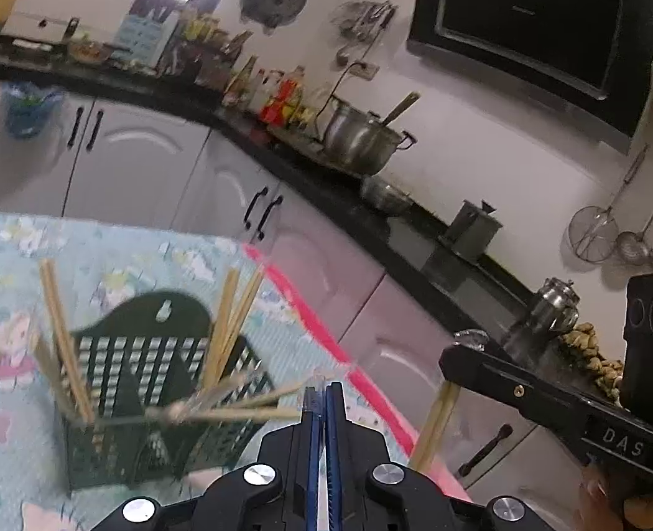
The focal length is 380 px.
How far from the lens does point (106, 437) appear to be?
0.210 meters

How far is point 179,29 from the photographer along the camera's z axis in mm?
1324

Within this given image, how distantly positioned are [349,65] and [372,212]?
1.042m

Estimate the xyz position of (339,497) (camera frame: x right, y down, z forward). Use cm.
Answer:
(0.3, 4.6, 6.7)

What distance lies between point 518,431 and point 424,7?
138.9 centimetres

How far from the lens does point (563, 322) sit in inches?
29.65

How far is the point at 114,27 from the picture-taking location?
1160 mm

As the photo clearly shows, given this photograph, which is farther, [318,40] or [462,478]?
[318,40]

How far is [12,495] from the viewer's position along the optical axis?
182 millimetres

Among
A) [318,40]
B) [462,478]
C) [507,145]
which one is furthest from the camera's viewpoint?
[318,40]

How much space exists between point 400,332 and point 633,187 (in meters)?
0.836

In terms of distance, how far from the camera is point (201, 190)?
1217 millimetres

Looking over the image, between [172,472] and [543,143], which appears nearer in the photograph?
[172,472]

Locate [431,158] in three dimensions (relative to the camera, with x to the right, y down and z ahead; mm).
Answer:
(372, -387, 1301)

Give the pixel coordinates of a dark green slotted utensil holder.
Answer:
(155, 411)

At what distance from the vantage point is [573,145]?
0.958 m

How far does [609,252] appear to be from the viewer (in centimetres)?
86.2

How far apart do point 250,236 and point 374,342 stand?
18.30 inches
